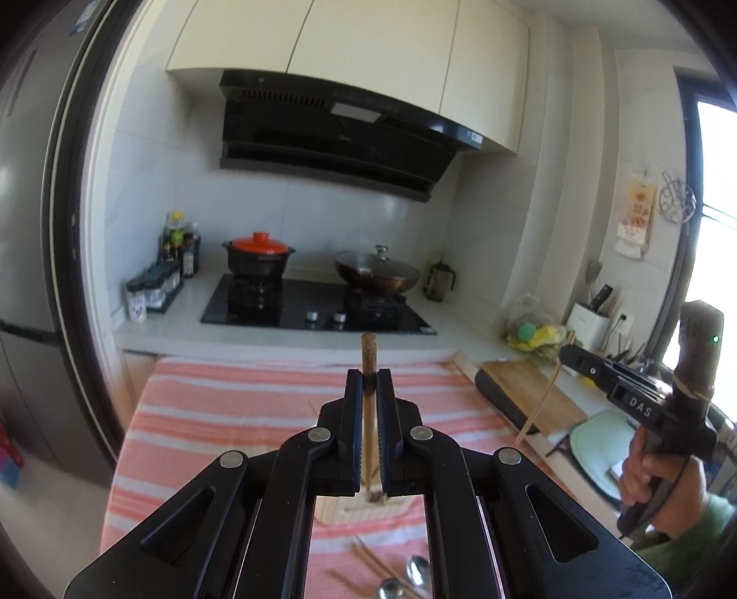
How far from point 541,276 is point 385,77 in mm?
937

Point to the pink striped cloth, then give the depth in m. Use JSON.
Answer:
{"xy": [221, 414], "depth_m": 0.488}

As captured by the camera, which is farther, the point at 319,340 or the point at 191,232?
the point at 191,232

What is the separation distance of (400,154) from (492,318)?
72.5cm

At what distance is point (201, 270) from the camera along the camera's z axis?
1041mm

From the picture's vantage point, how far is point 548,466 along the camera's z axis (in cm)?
48.1

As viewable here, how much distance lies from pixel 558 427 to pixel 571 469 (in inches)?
4.88

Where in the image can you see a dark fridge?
[27,230]

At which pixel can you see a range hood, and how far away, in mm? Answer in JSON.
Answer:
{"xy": [341, 134], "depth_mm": 880}

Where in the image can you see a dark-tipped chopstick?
[369, 355]

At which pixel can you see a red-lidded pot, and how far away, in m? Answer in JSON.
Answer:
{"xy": [258, 257], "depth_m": 0.808}

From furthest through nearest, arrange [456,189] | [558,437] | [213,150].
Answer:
[456,189], [213,150], [558,437]

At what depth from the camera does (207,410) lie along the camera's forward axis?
1.591ft

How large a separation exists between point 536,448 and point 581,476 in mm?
148

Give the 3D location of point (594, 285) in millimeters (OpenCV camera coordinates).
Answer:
(932, -78, 882)

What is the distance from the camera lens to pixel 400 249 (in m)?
1.320

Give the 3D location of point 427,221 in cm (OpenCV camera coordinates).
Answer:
(29.4, -39.9, 130.7)

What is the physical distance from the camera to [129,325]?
0.567 m

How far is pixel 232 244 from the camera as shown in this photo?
816 millimetres

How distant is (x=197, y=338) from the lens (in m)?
0.620

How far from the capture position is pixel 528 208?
0.871 metres

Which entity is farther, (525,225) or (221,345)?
(525,225)

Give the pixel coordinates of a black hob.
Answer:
[318, 306]
